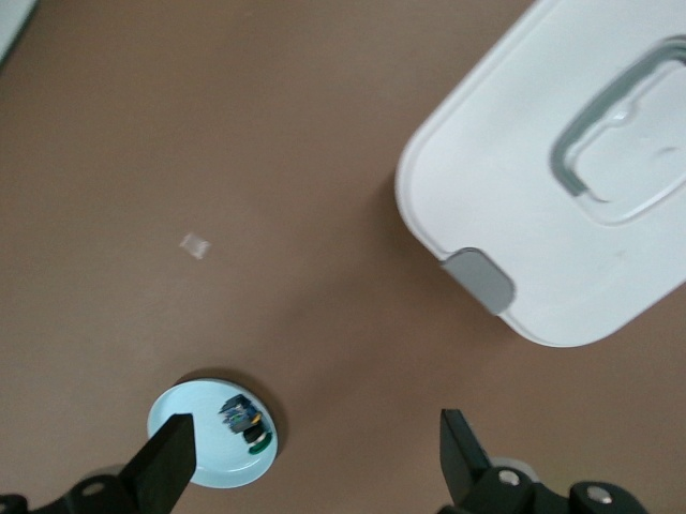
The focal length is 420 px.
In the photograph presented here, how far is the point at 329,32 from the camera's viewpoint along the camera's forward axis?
42.9cm

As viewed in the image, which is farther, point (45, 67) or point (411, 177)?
point (45, 67)

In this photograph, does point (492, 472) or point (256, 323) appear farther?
point (256, 323)

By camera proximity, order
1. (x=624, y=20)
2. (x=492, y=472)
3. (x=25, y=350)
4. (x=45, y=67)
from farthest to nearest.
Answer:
(x=25, y=350) > (x=45, y=67) > (x=624, y=20) > (x=492, y=472)

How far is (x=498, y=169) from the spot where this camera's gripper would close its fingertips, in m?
0.232

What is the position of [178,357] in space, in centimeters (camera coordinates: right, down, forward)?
(-22.9, 13.1, 56.5)

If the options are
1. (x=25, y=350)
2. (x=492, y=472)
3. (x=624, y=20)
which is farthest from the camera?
(x=25, y=350)

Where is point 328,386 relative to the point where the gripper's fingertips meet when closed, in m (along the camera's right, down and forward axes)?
(-0.014, 0.106, 0.396)

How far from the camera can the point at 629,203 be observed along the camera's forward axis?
1.020 feet

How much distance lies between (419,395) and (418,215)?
1.042 ft

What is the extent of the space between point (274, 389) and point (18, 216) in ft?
1.295

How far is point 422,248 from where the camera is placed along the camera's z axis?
493mm

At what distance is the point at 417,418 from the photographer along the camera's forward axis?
1.858 feet

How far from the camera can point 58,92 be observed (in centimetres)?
46.9

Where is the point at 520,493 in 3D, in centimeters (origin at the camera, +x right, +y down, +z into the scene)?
(4.1, 5.5, 9.8)

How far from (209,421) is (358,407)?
21.5 cm

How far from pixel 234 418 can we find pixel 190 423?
0.446 m

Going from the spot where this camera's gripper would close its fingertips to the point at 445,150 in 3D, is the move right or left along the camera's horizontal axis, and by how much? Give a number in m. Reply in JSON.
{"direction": "right", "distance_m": 0.084}

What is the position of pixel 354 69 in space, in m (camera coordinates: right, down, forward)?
(0.008, -0.204, 0.438)

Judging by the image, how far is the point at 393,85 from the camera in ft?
1.442

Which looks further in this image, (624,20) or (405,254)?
(405,254)

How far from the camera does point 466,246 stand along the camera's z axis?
0.330m

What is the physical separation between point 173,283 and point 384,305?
27.1 cm

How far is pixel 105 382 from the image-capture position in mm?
588

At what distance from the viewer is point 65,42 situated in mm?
452

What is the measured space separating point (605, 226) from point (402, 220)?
0.705 feet

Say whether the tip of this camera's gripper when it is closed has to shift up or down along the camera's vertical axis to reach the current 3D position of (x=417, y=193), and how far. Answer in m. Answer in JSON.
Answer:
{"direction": "up", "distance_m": 0.115}
